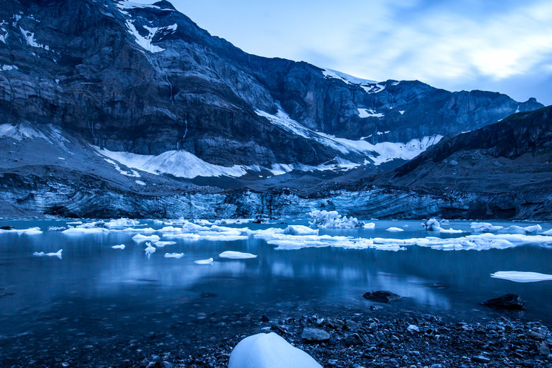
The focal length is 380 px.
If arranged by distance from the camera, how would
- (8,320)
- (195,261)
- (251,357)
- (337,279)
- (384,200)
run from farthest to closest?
(384,200)
(195,261)
(337,279)
(8,320)
(251,357)

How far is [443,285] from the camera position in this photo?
39.2ft

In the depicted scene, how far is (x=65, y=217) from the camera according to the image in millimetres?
56354

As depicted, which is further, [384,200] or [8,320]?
[384,200]

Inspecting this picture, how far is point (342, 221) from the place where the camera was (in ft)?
146

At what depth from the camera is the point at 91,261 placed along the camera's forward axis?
1687 cm

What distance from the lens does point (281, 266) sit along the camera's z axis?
52.3ft

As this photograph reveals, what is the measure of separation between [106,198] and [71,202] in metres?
5.21

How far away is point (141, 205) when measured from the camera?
5729 centimetres

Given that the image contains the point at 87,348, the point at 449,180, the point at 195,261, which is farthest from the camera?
the point at 449,180

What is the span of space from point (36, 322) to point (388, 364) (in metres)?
6.71

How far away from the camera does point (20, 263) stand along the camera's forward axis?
51.4 ft

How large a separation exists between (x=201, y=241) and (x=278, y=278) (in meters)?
15.7

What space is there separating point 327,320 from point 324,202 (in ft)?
165

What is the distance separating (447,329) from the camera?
721cm

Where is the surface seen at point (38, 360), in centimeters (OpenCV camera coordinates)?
(-348, 258, 549)

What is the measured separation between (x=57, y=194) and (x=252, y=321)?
5727cm

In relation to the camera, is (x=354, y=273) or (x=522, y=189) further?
(x=522, y=189)

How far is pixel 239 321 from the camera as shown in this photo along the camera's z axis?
7821mm

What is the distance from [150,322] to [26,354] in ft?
7.58

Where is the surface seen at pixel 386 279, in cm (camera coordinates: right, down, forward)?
(369, 321, 1298)

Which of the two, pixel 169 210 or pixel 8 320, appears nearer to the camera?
pixel 8 320

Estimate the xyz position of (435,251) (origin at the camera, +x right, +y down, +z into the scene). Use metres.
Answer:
(8.60, 3.67, 20.94)
